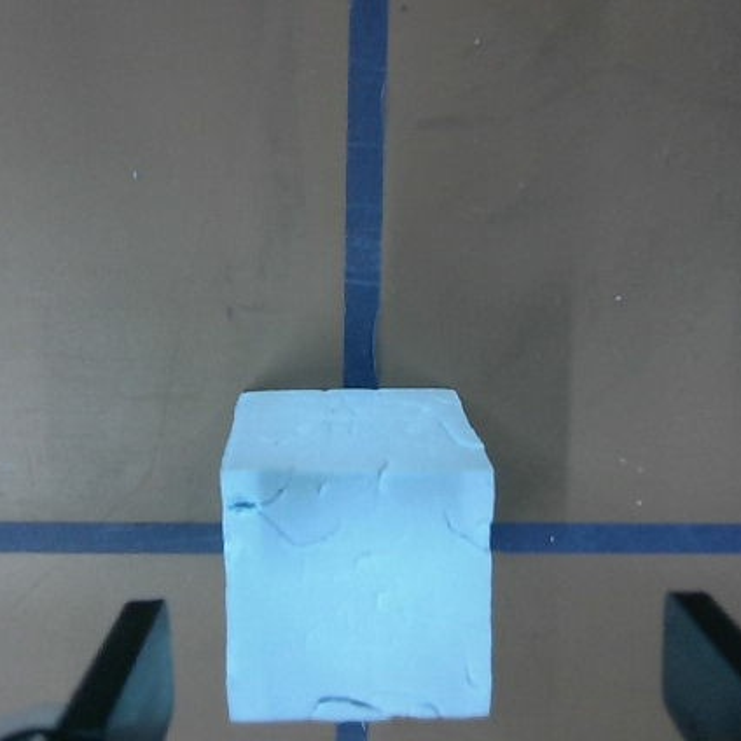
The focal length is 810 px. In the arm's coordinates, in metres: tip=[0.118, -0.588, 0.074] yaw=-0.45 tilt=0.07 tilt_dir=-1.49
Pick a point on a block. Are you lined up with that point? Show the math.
Block: at (357, 488)
Where the gripper would land: (404, 575)
Offset right in the image ≈ -0.010 m
Offset up in the image ≈ 0.021 m
Image right, in the arm's axes = (cos(yaw), sin(yaw)) = (cos(-0.45), sin(-0.45)) = (0.900, -0.435)
Image up, in the arm's axes = (-sin(yaw), cos(yaw)) = (0.435, 0.900)
Move = offset right × image right + offset up × image up = -0.010 × (0.900, -0.435) + 0.021 × (0.435, 0.900) = (0.000, 0.023) m
Target = tip + move = (0.118, -0.588) + (0.000, 0.023) = (0.118, -0.565) m
Length of the move = √(0.000² + 0.023²) = 0.023 m
Lined up (within 0.02 m)? 0.023 ≥ 0.02, so no
